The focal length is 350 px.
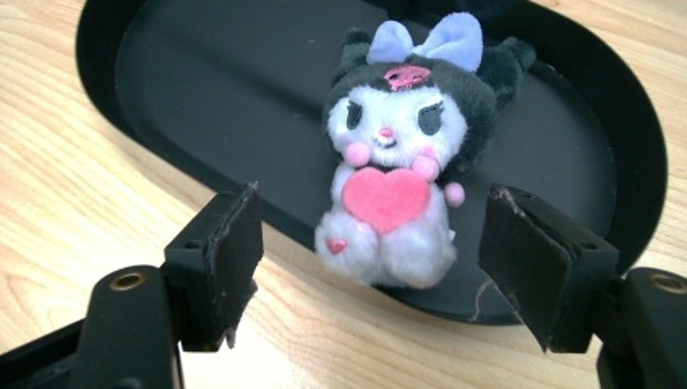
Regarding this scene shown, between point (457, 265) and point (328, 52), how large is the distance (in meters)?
0.137

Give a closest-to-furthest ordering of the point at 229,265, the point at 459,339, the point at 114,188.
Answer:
the point at 229,265 → the point at 459,339 → the point at 114,188

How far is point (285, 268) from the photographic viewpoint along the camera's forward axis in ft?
0.570

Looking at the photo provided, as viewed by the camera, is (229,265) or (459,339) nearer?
(229,265)

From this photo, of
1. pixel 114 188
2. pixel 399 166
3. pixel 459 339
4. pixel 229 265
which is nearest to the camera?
pixel 229 265

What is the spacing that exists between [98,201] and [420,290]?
0.177m

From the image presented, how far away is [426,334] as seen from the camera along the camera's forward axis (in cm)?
16.1

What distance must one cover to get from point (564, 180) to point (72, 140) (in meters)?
0.272

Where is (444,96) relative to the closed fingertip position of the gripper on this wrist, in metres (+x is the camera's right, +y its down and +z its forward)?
(0.030, -0.044, 0.023)

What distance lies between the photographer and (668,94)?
0.187 meters

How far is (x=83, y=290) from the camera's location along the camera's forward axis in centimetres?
17.8

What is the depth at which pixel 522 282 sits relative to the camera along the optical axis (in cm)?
8.3

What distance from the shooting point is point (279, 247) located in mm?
177

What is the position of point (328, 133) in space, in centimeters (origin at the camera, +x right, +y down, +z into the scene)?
(-0.6, -2.6, 15.5)

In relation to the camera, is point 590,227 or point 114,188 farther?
point 114,188

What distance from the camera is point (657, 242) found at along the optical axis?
165 millimetres

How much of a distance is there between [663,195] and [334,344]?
0.151 metres

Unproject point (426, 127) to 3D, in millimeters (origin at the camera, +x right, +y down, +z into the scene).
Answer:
(32, -25, 134)

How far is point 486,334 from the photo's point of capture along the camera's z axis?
0.159m

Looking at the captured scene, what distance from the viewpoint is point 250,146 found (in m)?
0.192

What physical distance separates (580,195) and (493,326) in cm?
8.2

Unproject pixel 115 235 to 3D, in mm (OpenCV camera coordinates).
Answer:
(-120, 22, 185)

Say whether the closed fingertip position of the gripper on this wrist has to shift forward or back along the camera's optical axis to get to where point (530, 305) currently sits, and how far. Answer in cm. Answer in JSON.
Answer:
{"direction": "back", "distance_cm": 3.3}

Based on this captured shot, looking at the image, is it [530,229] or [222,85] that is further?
[222,85]

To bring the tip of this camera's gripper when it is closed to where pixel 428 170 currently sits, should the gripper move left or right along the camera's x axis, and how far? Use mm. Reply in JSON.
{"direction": "right", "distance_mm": 23}

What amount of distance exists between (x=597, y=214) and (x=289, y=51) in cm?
18.5

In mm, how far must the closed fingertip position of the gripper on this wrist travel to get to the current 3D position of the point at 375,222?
14
